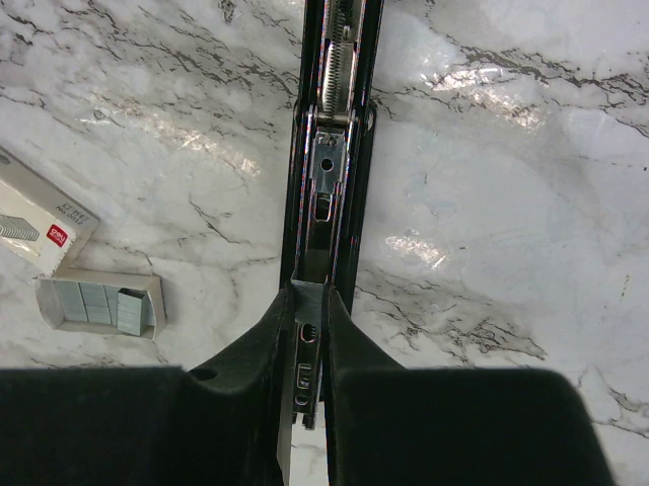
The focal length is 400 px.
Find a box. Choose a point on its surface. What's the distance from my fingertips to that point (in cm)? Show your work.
Where the fingertips would meet: pixel (310, 297), depth ~ 14.9 cm
Box: pixel (46, 228), depth ~ 17.1 cm
Forward = object depth - fingertip depth = 17.1 - 14.9 = 2.2 cm
Right of the fingertips ~ -11.6 cm
Down from the fingertips ~ -2.7 cm
Total distance = sqrt(forward**2 + right**2 + down**2) = sqrt(2.2**2 + (-11.6)**2 + (-2.7)**2) = 12.1 cm
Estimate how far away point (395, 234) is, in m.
0.175
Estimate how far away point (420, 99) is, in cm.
15.2
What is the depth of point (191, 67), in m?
0.154
